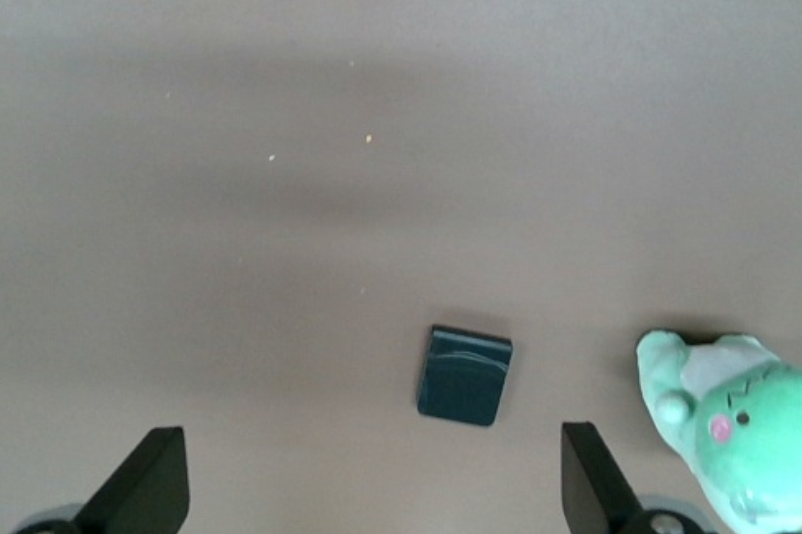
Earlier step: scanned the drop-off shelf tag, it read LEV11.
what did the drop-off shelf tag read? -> The drop-off shelf tag read LEV11.
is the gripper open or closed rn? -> The gripper is open, with its fingers spread well apart.
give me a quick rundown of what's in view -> A small dark, glossy squarish object lies on a plain grey-brown surface, with a mint green plush toy partly cut off at the right edge. A few tiny light specks are scattered on the surface. Two black gripper fingers show at the bottom.
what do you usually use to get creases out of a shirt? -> A clothes iron
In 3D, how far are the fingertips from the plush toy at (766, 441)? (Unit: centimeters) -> 33.0
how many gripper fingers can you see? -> Two fingers
